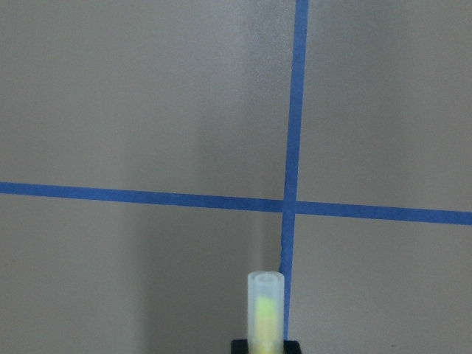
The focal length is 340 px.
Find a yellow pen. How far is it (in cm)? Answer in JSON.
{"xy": [265, 310], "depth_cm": 15.0}
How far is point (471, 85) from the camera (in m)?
0.258
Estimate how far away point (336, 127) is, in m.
0.268
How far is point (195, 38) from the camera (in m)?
0.280
